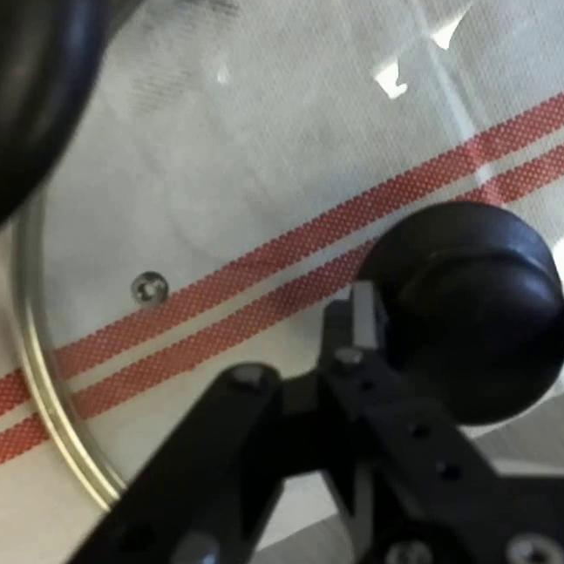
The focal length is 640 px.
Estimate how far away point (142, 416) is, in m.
0.204
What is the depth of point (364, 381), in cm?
11.8
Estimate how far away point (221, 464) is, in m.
0.095
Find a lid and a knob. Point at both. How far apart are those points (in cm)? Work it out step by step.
Lid: pixel (403, 166), depth: about 19.6 cm
Knob: pixel (481, 341), depth: about 15.5 cm
Gap in the image plane: about 5.1 cm
Depth gap = 19.6 - 15.5 = 4.1 cm
Distance = sqrt(gap in the image plane^2 + depth gap^2) = sqrt(5.1^2 + 4.1^2) = 6.5 cm
